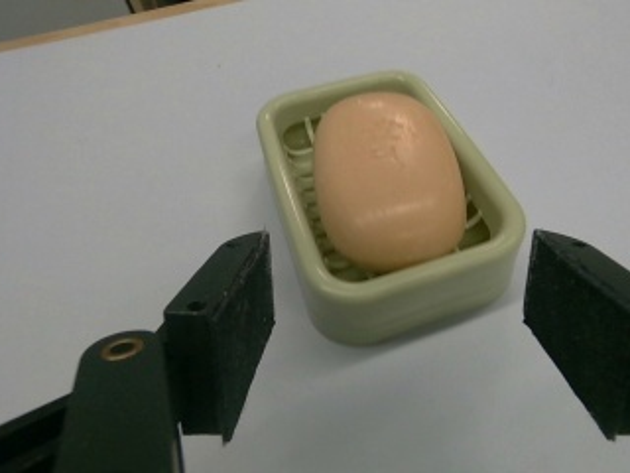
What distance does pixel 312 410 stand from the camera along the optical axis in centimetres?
15.0

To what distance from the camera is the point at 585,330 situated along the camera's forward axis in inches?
2.88

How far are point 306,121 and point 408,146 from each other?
0.230 ft

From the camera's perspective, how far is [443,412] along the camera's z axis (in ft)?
0.467

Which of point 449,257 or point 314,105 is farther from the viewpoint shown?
point 314,105

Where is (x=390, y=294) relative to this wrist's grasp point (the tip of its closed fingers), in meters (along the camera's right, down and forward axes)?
(0.005, 0.013, 0.030)

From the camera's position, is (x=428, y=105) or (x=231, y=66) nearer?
(x=428, y=105)

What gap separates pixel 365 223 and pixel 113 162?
6.38 inches

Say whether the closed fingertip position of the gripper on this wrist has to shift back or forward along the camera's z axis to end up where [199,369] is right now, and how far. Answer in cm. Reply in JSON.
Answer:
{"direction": "back", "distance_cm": 4.2}

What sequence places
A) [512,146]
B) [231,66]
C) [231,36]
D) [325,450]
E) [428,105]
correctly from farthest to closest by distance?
1. [231,36]
2. [231,66]
3. [512,146]
4. [428,105]
5. [325,450]

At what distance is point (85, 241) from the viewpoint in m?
0.210

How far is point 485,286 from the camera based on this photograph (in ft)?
0.501

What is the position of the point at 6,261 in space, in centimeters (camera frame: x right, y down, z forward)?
(-14.1, 1.1, 20.9)

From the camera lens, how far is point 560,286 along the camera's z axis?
0.265 ft

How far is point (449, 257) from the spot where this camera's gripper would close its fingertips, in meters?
0.043

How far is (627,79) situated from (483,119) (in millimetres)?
96

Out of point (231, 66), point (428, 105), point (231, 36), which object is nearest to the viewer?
point (428, 105)

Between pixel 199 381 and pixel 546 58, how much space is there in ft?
0.931

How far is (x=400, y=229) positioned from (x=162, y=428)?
0.359 feet

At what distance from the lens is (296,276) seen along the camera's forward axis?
0.183 metres

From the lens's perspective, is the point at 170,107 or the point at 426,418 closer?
the point at 426,418

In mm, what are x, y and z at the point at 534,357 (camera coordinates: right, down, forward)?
(80, 44, 149)

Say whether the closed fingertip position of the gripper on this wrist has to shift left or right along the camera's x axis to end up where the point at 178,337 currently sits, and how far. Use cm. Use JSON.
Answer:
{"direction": "left", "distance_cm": 4.2}

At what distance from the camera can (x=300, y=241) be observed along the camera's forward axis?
0.153 m

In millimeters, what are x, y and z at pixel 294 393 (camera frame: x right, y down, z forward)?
(-7, 56, 154)

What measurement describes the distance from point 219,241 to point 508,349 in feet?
0.430

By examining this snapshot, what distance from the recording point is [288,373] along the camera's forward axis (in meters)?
0.159
